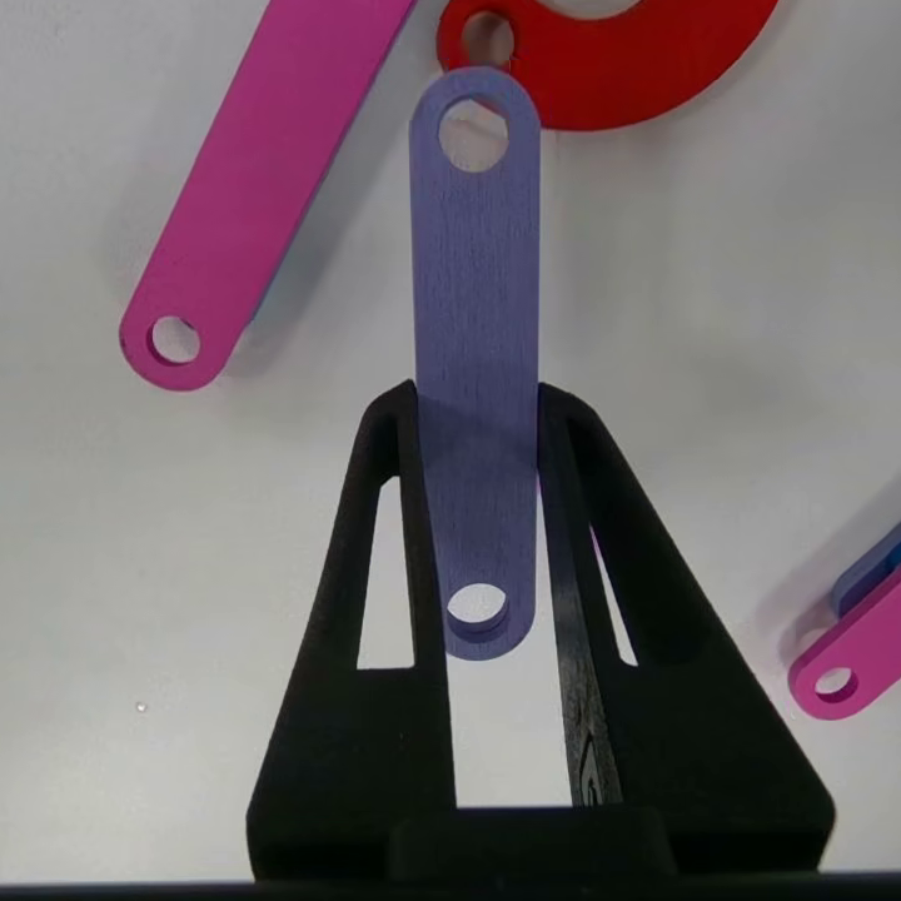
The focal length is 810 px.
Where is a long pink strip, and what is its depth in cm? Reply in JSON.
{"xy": [253, 189], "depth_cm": 13.9}
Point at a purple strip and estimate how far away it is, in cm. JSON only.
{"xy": [474, 287], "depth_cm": 11.6}
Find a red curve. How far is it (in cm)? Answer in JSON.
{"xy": [616, 75], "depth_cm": 13.8}
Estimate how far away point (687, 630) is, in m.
0.084
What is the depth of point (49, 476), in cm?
16.9
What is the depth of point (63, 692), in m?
0.188
